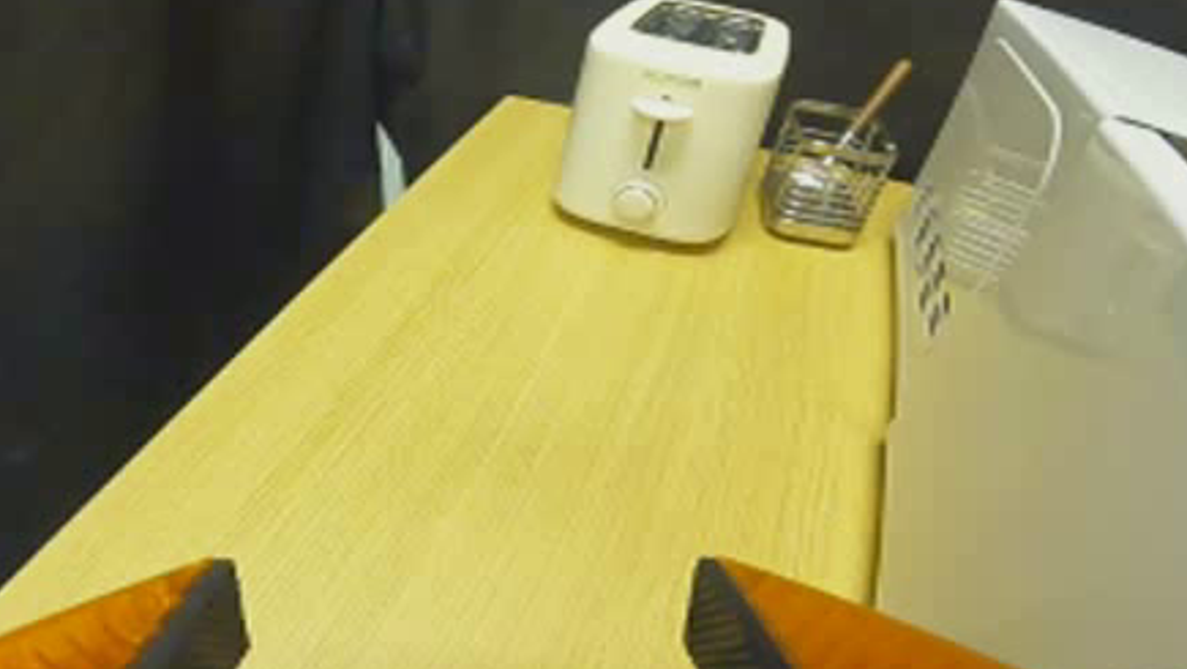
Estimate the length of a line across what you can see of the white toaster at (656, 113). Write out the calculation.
Physical span ~ 12.2 cm
Edges: (574, 93), (762, 139)
Span in the image = sqrt((762 - 574)**2 + (139 - 93)**2) = 194 px
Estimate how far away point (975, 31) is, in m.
0.60
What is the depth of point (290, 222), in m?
0.77
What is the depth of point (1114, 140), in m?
0.27
